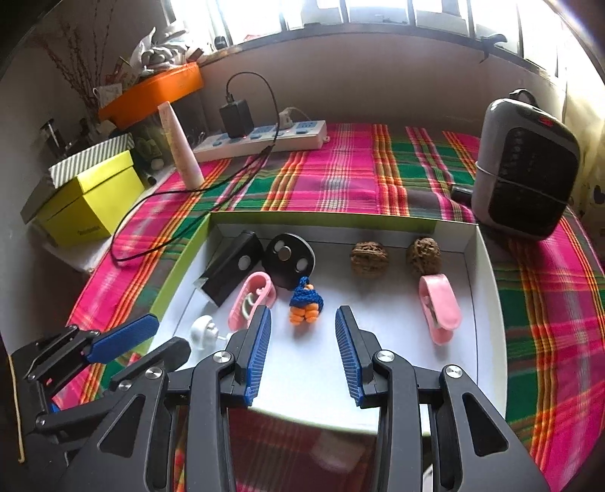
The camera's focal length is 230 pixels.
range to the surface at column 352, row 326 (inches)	3.9
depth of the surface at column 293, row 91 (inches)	16.8
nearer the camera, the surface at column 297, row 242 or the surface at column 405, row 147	surface at column 297, row 242
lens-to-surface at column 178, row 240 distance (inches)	9.9
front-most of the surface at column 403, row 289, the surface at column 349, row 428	surface at column 349, row 428
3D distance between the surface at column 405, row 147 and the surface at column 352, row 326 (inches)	12.5
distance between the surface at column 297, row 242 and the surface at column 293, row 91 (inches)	17.1
